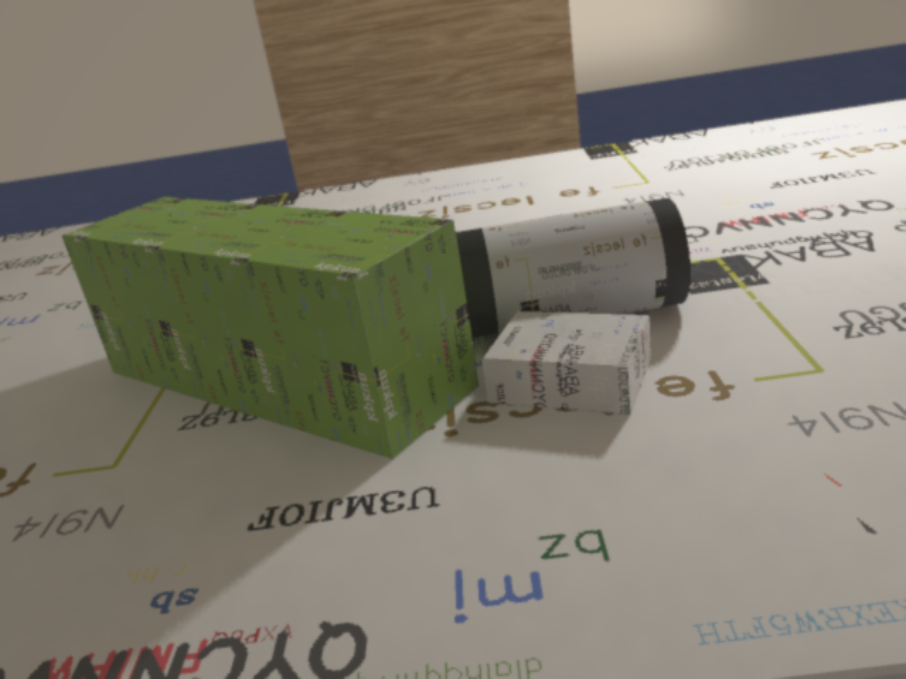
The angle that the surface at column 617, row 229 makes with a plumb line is 54°.
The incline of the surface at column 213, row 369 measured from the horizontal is 90°.
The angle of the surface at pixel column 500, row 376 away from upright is 0°.
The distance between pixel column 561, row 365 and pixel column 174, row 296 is 22 centimeters.
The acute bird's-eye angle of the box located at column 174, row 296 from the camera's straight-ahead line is 50°.
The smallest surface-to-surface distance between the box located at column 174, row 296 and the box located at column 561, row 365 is 1 centimeter.
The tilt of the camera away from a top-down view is 64°.
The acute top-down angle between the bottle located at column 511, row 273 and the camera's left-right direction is 4°.
